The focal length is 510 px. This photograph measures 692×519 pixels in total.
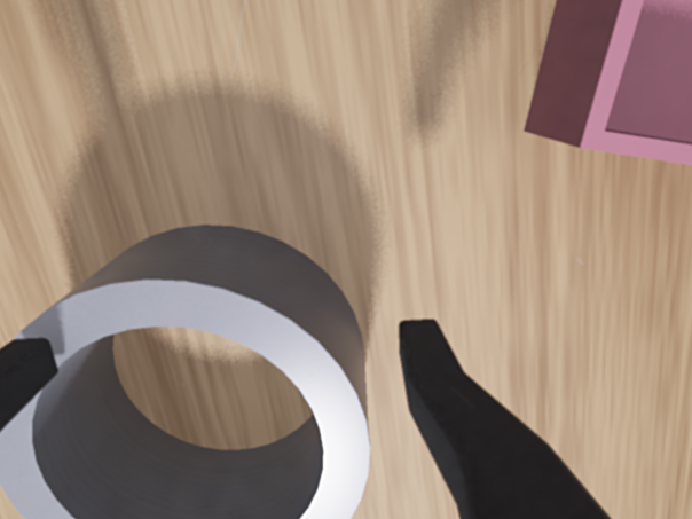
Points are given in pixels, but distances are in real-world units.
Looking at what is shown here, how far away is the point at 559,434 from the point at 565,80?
13.0 cm

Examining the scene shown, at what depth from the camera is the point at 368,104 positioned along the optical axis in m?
0.152

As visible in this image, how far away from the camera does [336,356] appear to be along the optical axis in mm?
128

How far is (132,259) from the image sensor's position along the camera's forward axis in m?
0.139

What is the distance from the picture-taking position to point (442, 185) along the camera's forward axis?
6.27 inches

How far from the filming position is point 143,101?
5.99 inches

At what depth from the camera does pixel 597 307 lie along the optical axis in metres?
0.173

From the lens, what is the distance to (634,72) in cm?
14.5

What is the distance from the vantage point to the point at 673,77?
0.477 feet

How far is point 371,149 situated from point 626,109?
2.97 inches

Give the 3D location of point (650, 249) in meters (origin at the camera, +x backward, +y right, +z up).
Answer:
(-0.166, 0.100, 0.003)

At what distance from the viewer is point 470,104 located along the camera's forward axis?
151 millimetres

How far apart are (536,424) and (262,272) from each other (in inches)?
4.78

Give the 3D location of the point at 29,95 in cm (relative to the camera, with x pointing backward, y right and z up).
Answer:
(-15.2, -9.2, 4.8)

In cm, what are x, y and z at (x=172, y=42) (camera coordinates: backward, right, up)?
(-14.7, -4.9, 6.1)
